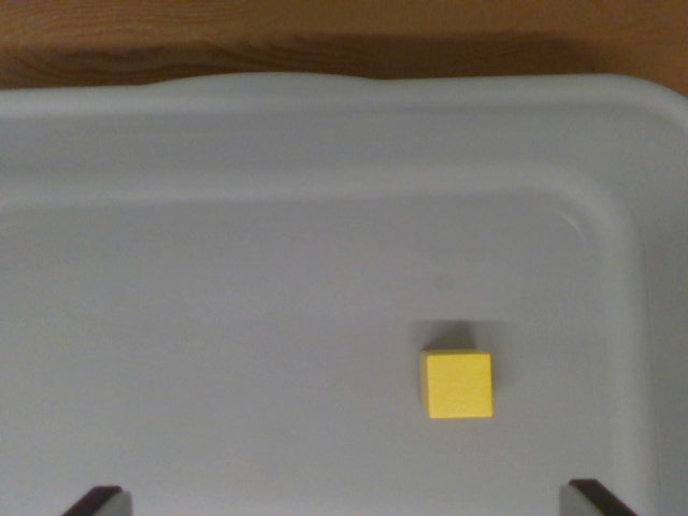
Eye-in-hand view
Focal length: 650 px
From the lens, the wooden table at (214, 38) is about twenty inches away.
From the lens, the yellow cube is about eighteen inches away.
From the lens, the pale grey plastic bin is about nineteen inches away.
